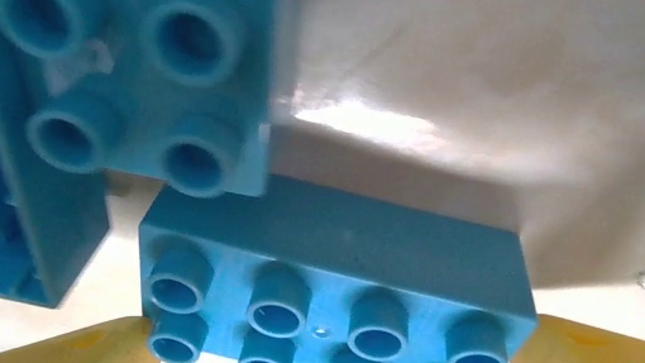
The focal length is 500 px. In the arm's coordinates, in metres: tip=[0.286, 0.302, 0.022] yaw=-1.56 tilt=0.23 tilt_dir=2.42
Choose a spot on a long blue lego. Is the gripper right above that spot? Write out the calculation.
Long blue lego: pixel (333, 316)
Spot straight below the gripper: (336, 338)
Error right in the picture ≈ 0.000 m
Error up in the picture ≈ 0.013 m
Picture right, in the arm's axes = (cos(yaw), sin(yaw)) = (cos(-1.56), sin(-1.56)) = (0.011, -1.000)
Picture up, in the arm's axes = (-sin(yaw), cos(yaw)) = (1.000, 0.011)
Move = error right · picture right + error up · picture up = 0.000 · (0.011, -1.000) + 0.013 · (1.000, 0.011) = (0.013, 0.000) m
Goal = tip + move = (0.286, 0.302) + (0.013, 0.000) = (0.299, 0.302) m
Distance to move = √(0.013² + 0.000²) = 0.013 m
Lined up (within 0.02 m)? 0.013 < 0.02, so yes
